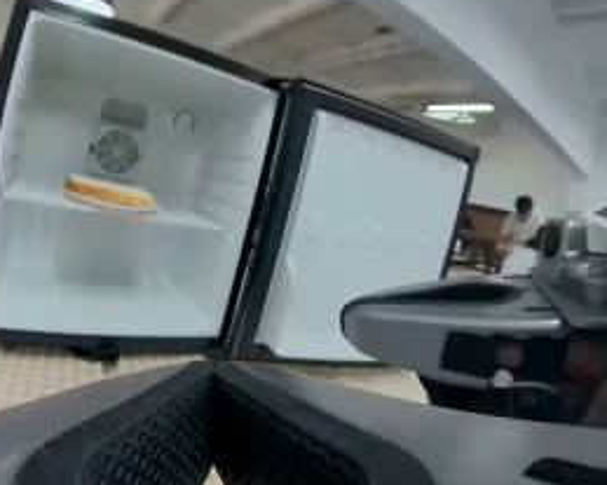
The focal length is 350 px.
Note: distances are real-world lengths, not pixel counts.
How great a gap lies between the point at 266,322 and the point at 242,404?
1.583ft

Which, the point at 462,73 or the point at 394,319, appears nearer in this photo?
the point at 394,319

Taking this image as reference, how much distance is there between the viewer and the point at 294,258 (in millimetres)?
566

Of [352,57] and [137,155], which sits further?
[352,57]

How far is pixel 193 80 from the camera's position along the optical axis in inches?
19.37

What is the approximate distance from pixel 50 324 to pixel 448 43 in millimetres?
2452

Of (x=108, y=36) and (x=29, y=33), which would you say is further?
(x=108, y=36)

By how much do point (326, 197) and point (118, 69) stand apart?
39.6 cm

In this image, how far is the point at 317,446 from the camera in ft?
0.244

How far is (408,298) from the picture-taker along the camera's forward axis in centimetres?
19.4

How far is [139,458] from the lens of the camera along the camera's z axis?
0.073m

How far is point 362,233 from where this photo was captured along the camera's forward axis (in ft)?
2.011

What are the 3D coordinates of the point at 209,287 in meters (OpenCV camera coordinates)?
(-0.160, 0.081, 0.608)

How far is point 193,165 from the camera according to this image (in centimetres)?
68.1

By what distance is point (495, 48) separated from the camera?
2.354m

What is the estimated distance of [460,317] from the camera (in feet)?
0.539

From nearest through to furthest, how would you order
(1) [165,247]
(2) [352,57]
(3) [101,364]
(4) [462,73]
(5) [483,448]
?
(5) [483,448], (3) [101,364], (1) [165,247], (4) [462,73], (2) [352,57]

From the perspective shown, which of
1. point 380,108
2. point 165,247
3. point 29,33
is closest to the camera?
point 29,33

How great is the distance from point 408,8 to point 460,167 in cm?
154.3

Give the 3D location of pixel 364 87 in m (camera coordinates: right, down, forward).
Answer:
(1.113, -2.556, 5.760)

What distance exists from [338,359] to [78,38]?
0.639 m

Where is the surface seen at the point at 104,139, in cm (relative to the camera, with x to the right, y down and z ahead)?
(-35.3, -18.3, 54.9)

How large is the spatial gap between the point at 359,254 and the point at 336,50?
17.224 ft
